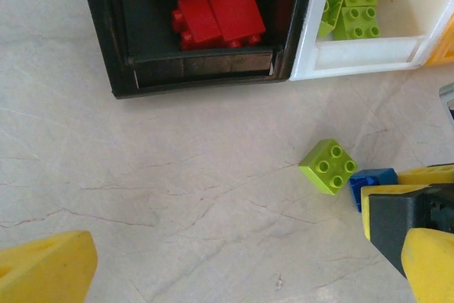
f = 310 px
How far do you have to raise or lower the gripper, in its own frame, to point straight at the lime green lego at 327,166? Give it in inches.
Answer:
2.1 inches down.
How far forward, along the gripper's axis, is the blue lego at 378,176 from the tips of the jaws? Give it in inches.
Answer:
Roughly 5.0 inches.
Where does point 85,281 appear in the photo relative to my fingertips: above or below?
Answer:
Below.
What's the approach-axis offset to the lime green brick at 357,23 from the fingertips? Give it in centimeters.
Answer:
Roughly 19.9 centimeters.
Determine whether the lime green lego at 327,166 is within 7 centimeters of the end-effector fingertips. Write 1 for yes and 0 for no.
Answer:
0
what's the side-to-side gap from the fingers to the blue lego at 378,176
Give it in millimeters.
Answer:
102 millimeters right.
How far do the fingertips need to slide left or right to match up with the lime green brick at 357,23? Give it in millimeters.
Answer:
92 millimeters right.
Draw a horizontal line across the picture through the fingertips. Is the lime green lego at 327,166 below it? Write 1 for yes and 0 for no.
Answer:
0.
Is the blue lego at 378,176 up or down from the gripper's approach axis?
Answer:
Down.
